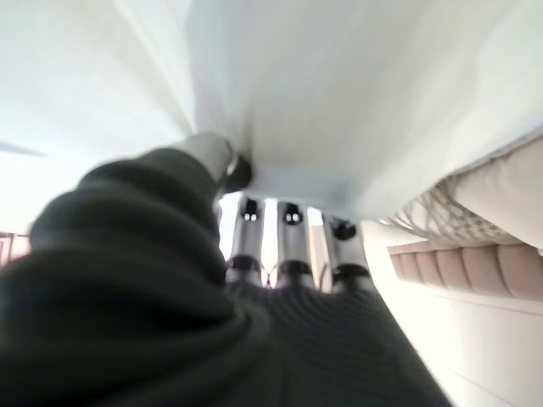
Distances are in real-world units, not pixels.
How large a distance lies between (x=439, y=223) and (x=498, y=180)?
0.843ft

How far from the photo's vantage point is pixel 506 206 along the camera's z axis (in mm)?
606

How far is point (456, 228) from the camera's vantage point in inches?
31.38

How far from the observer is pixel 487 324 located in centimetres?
111.3

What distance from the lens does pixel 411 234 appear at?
106.1cm

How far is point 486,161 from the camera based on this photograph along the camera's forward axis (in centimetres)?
59.6

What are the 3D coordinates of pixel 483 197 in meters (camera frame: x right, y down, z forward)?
(0.596, -0.019, 0.638)

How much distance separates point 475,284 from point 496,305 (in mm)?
166

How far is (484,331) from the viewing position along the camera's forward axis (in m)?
1.128

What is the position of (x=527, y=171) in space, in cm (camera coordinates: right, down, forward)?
(57.2, -6.9, 50.6)

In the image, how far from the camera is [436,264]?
1277 millimetres

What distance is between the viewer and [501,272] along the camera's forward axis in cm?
91.4
